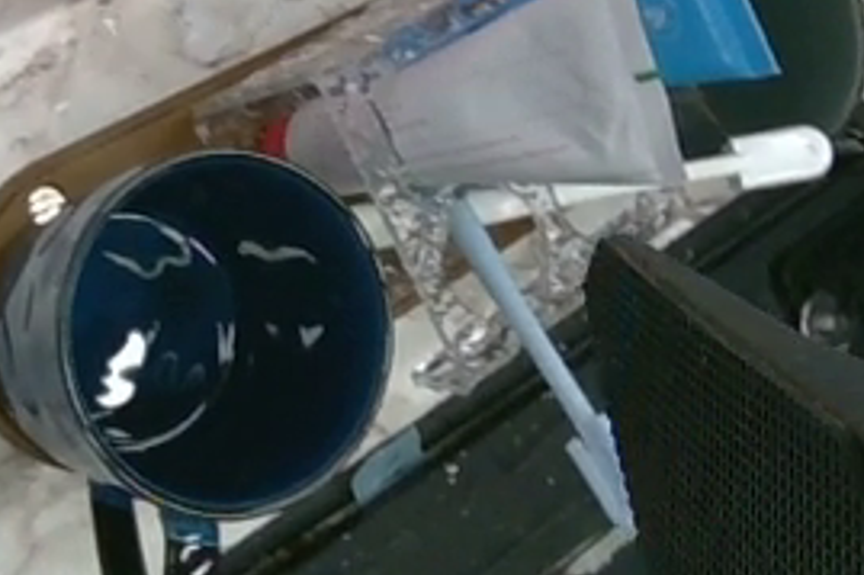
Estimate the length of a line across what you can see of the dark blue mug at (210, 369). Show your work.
Actual size ≈ 8.8 cm
Edge pixels: (113, 181), (281, 506)
Apparent size = √((281 - 113)² + (506 - 181)²) = 366 px
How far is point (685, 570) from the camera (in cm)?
12.0
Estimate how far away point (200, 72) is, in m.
0.435
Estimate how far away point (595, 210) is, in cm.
38.1
